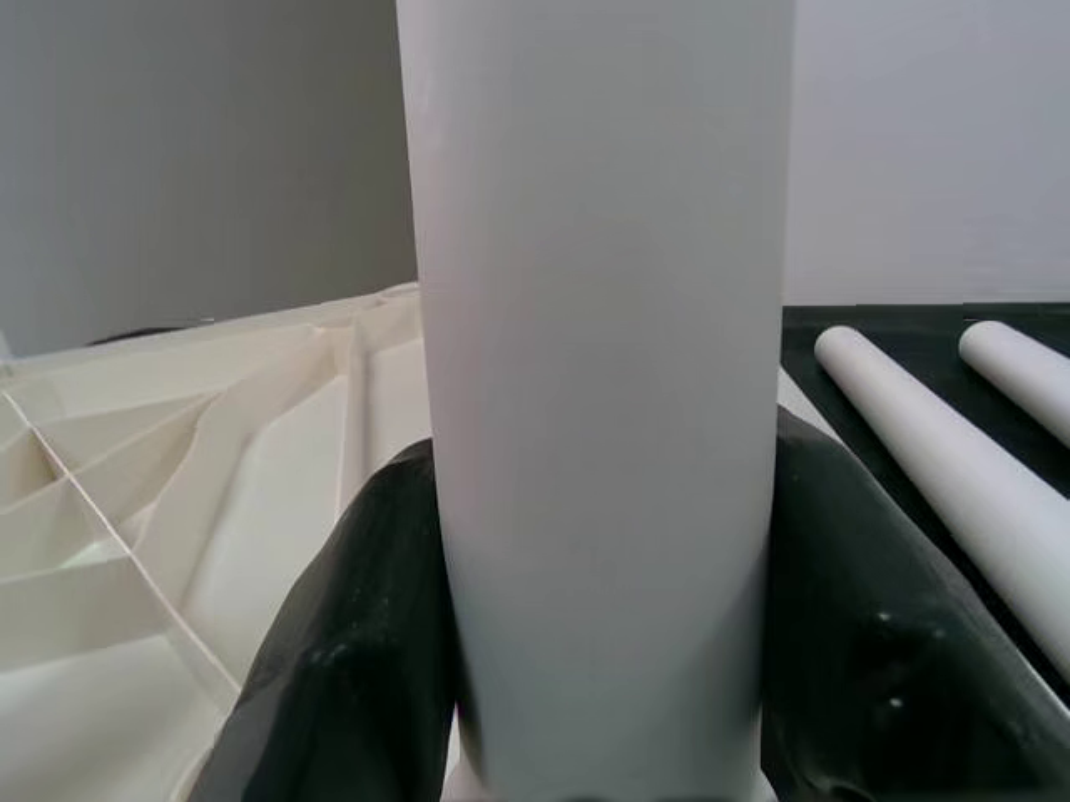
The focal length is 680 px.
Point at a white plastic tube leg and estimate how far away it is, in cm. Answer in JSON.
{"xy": [1008, 518], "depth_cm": 22.0}
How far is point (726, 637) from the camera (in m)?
0.066
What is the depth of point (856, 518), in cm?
6.1
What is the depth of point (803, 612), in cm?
6.2
